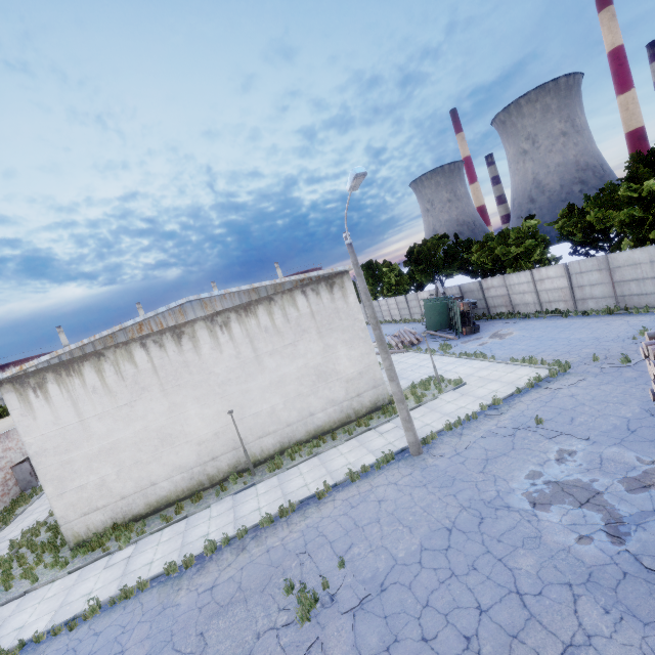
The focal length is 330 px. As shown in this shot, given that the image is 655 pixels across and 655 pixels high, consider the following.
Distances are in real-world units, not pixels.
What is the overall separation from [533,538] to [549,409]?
6.60 m

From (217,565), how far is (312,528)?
321 centimetres

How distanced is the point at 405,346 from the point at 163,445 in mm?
21309

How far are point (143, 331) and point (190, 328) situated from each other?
6.63 feet

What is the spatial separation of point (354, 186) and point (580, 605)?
1111 cm

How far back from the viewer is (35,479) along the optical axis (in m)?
26.1

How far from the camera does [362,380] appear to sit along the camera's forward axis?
1814cm

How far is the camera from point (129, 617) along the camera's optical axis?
31.2 ft

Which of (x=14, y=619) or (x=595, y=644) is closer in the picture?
(x=595, y=644)

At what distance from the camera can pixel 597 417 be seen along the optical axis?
11.4 m

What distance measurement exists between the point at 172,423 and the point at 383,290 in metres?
41.1

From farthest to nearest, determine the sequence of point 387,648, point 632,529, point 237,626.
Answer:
point 237,626 > point 632,529 > point 387,648

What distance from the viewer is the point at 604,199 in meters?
24.6

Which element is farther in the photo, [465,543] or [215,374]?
[215,374]

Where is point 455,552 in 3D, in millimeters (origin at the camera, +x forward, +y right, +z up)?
(8078, 3168, -5541)

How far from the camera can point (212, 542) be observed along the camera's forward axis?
1109 cm

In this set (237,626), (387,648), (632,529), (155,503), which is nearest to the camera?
(387,648)

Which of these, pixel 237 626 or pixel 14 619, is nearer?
pixel 237 626

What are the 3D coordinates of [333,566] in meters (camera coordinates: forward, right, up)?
(8.84, 0.15, -6.45)

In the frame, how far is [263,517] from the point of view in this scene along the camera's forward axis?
12.1 m

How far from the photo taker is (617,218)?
21.9 m

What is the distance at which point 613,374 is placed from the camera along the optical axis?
45.5ft

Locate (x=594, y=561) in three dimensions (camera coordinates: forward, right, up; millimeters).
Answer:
(6801, 5536, -4856)
